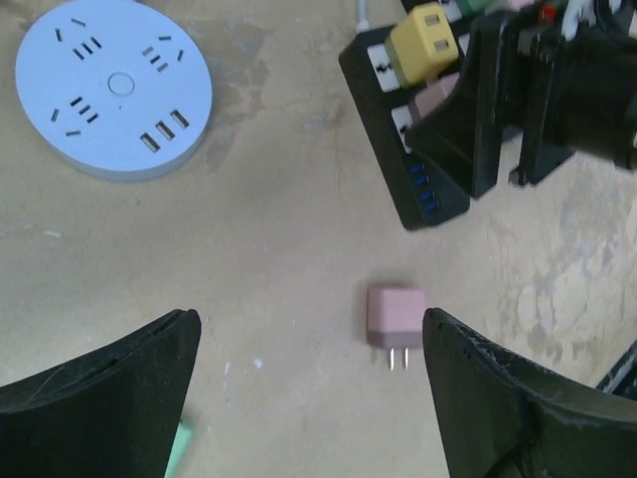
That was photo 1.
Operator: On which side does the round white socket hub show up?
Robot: left
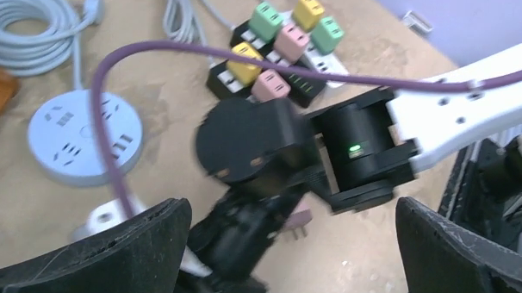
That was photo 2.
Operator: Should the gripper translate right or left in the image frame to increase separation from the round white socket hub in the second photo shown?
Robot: right
